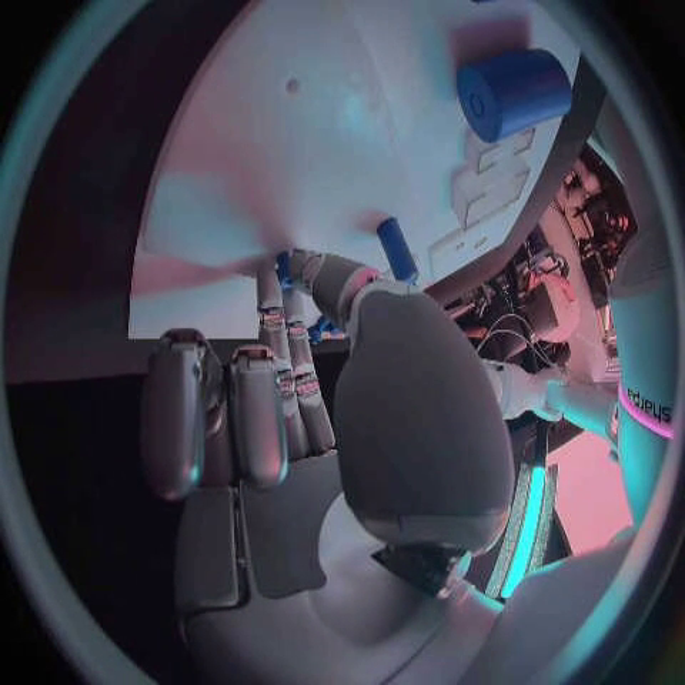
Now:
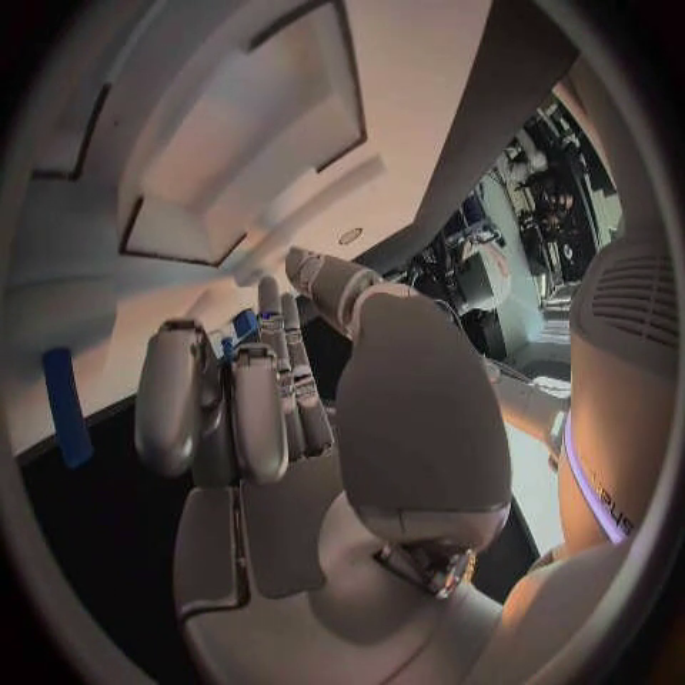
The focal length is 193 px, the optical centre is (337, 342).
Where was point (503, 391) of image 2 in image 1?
[570, 393]
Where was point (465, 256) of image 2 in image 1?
[531, 286]
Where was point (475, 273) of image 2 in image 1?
[541, 303]
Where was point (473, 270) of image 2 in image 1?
[538, 301]
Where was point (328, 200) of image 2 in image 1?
[486, 218]
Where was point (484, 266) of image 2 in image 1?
[548, 295]
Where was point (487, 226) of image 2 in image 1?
[550, 254]
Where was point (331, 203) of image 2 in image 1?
[486, 220]
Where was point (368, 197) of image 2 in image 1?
[495, 220]
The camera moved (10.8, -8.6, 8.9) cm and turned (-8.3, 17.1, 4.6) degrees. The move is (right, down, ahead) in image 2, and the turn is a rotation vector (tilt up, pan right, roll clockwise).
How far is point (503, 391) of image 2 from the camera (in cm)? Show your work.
Same point in image 1: (570, 393)
Lens distortion: too large to triangulate
Depth ≈ 35.9 cm
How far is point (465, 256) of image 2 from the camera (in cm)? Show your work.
Same point in image 1: (531, 286)
Lens distortion: too large to triangulate
Depth ≈ 128.8 cm
